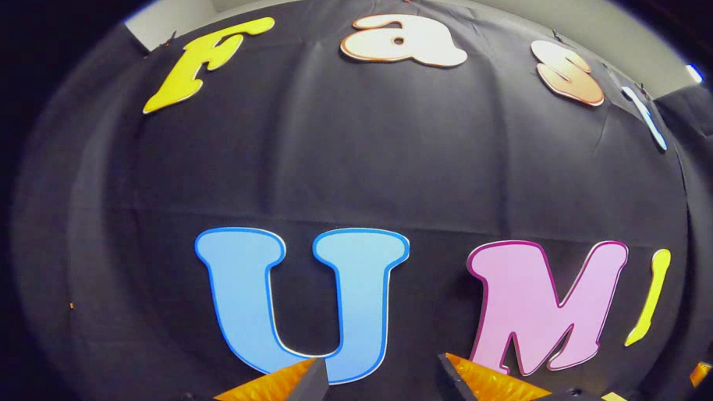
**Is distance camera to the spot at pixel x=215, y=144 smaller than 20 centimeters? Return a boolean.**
false

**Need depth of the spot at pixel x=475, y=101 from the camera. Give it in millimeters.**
The depth is 356 millimeters.

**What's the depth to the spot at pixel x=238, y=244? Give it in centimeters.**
Looks like 33.1 centimeters.

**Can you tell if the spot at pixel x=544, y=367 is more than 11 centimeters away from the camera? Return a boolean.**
true

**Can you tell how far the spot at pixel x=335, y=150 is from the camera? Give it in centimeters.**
Approximately 35.0 centimeters.

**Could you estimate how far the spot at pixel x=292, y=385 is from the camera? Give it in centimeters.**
Estimated at 8.3 centimeters.

